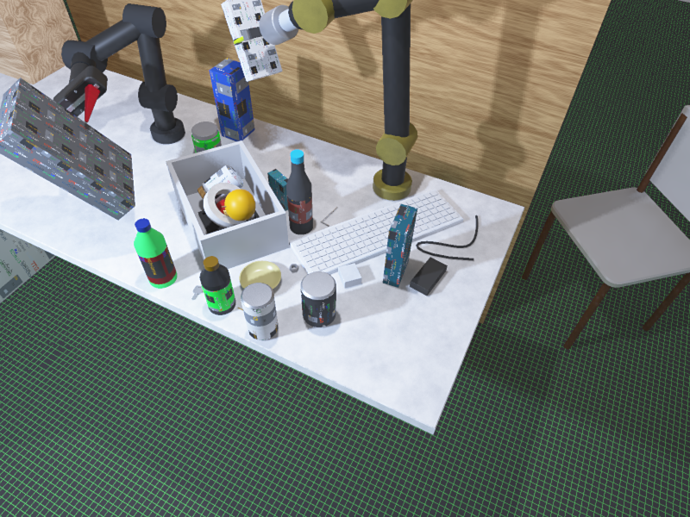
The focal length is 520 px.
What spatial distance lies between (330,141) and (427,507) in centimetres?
132.6

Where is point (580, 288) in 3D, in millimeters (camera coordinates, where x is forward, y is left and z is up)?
(2388, -1075, -136)

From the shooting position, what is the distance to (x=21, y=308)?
2250mm

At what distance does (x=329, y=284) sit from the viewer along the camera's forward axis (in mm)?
1074

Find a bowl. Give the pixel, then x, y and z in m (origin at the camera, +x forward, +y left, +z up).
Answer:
[260, 274], at (1.223, 0.197, -0.037)

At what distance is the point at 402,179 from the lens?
54.59 inches

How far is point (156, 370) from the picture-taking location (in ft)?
6.801

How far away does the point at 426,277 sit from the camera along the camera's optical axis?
3.957 ft

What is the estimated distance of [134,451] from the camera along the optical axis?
6.109 feet

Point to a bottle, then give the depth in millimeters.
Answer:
(217,287), 1078 millimeters

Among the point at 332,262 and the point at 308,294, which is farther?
the point at 332,262

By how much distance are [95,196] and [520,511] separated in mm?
1626

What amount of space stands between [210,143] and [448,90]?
718 millimetres

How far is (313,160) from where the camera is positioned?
4.948 feet

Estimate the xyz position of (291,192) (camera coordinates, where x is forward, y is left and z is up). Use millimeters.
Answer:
(1214, 125, 153)

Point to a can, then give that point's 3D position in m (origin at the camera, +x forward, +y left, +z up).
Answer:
[260, 311], at (1.028, 0.167, -0.104)

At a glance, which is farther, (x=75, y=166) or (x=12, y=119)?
(x=75, y=166)

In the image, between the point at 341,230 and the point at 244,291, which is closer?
the point at 244,291

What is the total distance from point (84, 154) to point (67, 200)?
1.097 ft

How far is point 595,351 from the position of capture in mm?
2172
